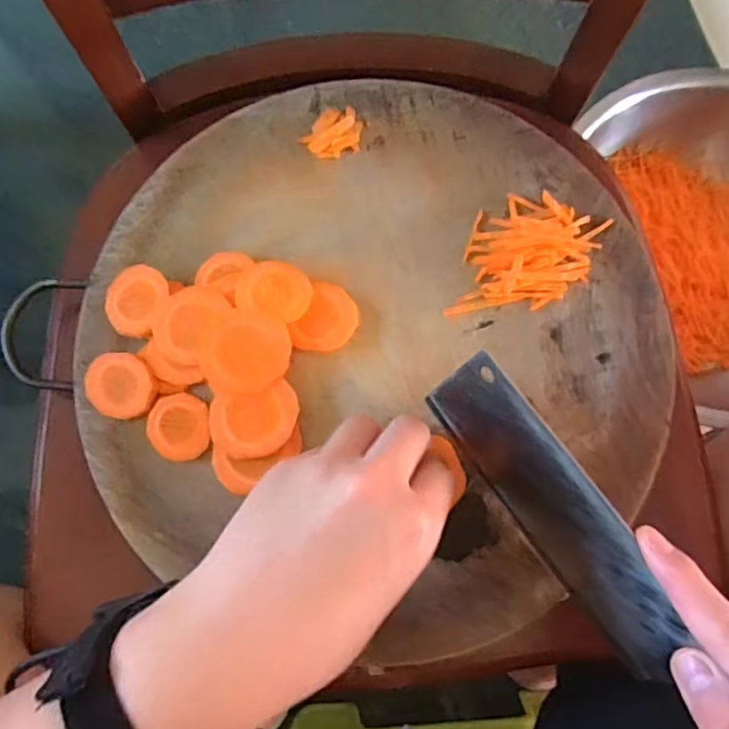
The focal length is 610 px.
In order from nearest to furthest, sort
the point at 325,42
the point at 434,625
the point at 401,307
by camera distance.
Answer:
the point at 434,625, the point at 401,307, the point at 325,42

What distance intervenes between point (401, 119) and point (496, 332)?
15.1 cm

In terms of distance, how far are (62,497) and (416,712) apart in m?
0.571

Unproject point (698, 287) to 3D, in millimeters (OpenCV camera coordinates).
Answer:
(352, -81, 643)

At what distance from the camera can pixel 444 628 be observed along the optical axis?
0.327 metres

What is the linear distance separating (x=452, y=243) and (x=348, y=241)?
0.212ft

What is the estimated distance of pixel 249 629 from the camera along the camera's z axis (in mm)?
224

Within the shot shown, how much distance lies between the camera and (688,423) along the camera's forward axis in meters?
0.395

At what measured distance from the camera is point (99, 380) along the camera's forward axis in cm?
34.7

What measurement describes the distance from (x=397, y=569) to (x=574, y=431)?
0.523 ft

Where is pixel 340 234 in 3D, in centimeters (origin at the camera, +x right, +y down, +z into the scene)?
(-1.5, -8.1, 37.8)

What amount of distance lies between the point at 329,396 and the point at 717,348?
0.494 m

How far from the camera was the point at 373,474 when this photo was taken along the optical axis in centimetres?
23.8

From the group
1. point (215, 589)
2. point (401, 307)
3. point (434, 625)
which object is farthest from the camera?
point (401, 307)

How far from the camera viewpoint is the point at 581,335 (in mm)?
360

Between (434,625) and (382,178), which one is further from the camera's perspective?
(382,178)

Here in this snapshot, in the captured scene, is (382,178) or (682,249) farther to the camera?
(682,249)

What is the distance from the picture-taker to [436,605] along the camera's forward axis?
32.8 centimetres

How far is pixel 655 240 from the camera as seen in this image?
25.33 inches

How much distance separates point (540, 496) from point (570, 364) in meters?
0.091

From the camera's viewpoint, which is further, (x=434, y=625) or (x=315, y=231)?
(x=315, y=231)

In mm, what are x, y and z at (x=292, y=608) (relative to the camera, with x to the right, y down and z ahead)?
(-27, 91, 227)

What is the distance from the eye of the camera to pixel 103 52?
381 millimetres
